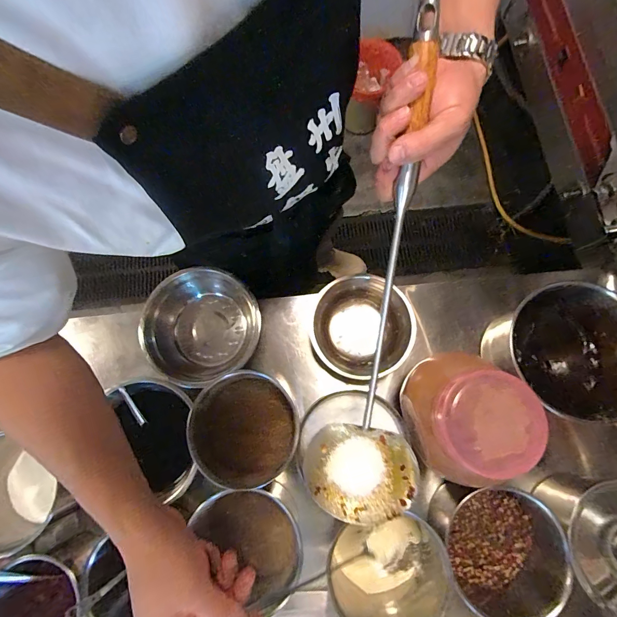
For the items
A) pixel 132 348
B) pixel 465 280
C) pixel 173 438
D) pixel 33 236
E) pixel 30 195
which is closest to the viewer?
pixel 30 195

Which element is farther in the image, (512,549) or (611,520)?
(512,549)

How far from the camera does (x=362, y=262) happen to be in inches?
48.90

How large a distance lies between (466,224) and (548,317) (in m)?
0.74

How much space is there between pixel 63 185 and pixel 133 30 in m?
0.10

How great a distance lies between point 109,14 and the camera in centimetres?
16.2

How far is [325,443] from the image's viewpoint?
0.42 metres

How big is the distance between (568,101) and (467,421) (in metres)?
0.82

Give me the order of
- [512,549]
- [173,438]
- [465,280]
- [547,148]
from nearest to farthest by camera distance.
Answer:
[512,549]
[173,438]
[547,148]
[465,280]

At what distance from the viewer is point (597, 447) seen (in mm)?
589

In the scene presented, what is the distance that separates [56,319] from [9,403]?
82mm

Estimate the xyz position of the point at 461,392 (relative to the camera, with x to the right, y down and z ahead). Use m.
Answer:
(0.176, 0.096, 0.391)

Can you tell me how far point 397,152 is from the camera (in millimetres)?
264

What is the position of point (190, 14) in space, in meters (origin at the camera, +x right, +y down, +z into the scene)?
(-0.064, -0.161, 0.182)

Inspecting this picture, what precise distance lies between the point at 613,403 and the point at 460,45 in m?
0.49

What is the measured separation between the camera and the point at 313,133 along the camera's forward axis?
1.003 feet

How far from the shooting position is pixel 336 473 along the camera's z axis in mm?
409

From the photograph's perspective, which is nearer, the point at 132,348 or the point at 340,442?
the point at 340,442

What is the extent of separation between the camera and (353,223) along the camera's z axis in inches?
52.74

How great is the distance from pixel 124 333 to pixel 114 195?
0.39 meters

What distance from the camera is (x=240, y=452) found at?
477 mm

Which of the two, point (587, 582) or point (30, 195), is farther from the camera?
point (587, 582)

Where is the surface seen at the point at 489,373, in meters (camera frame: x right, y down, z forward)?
(0.206, 0.074, 0.388)
